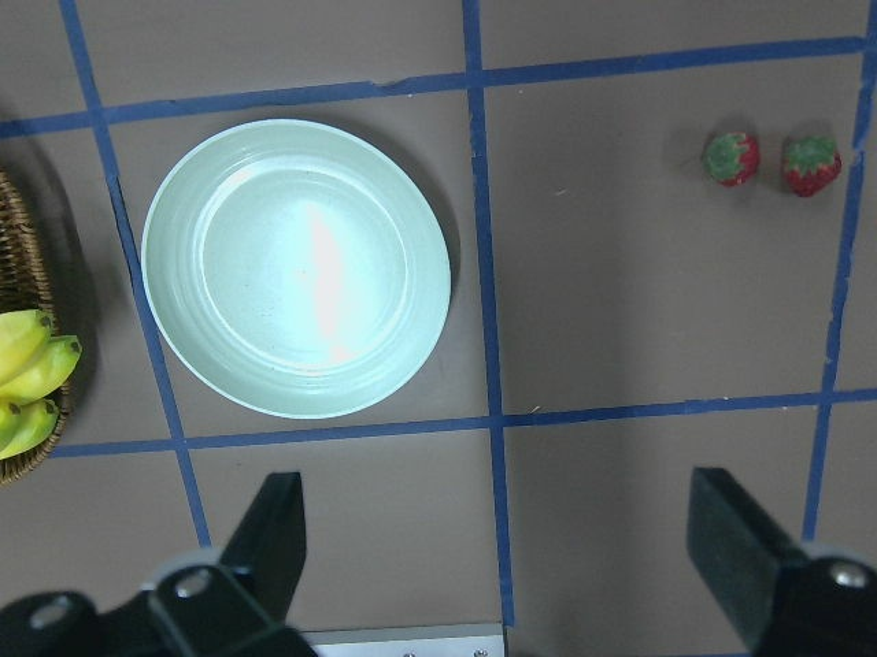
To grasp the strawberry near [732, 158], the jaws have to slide right.
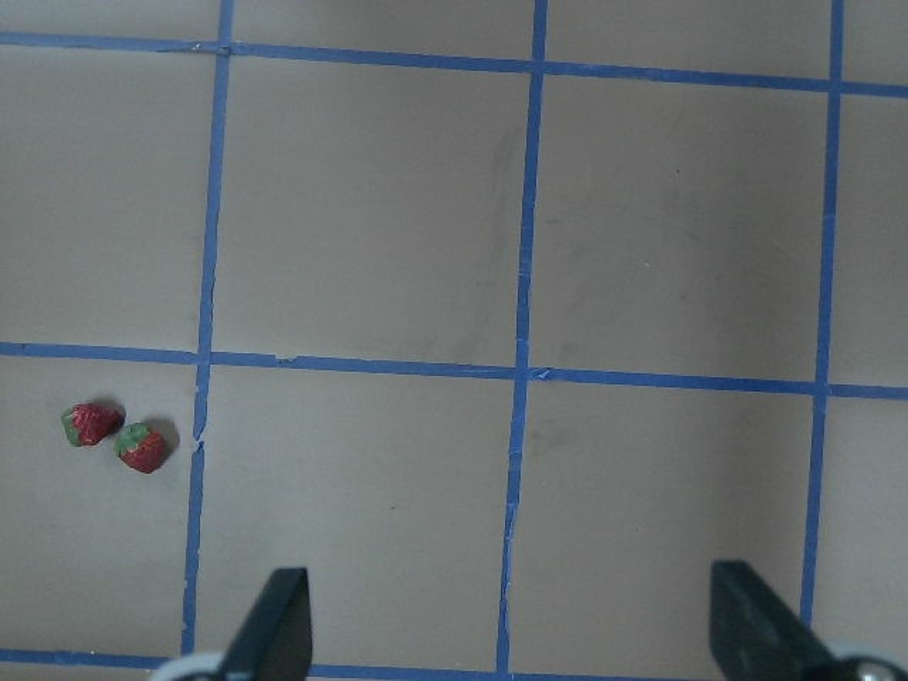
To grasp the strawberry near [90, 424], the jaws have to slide left.
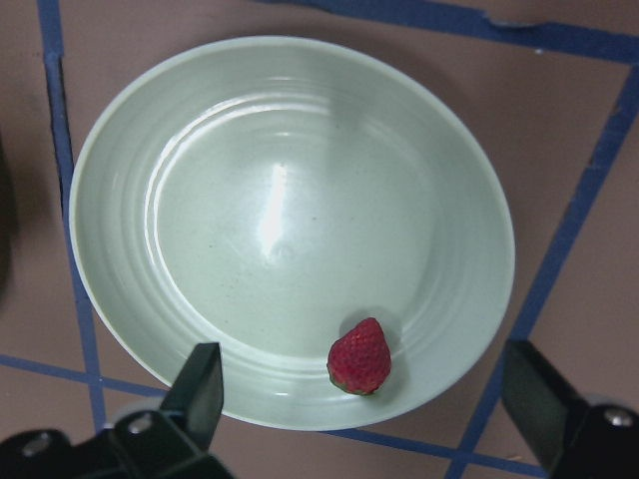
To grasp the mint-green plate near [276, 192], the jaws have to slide left.
